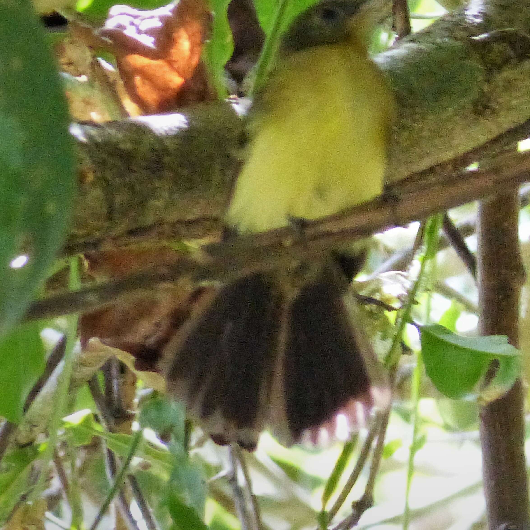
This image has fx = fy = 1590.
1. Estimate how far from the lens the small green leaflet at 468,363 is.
40.2 centimeters
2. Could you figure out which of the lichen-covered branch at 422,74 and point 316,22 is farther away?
Point 316,22
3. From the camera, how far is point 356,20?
55.8 centimeters
